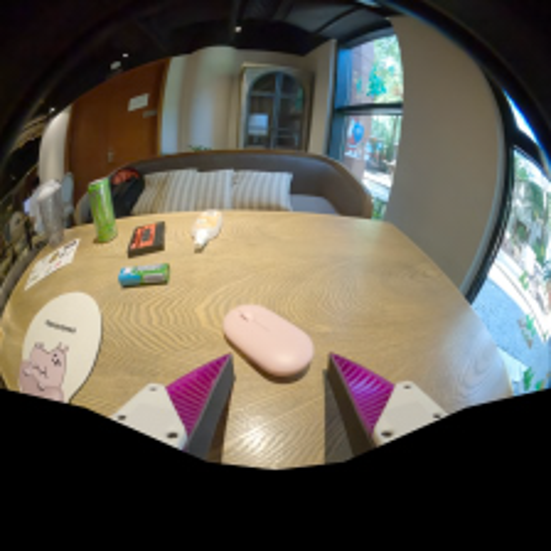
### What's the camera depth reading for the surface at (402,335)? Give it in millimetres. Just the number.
241

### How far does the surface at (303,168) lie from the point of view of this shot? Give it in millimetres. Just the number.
1286

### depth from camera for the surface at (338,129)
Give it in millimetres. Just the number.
1751

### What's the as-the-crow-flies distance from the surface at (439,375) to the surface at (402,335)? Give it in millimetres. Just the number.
81

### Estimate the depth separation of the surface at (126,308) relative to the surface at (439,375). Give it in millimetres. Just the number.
56

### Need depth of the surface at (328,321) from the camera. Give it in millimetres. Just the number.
259

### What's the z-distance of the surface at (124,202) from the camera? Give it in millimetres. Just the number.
1012

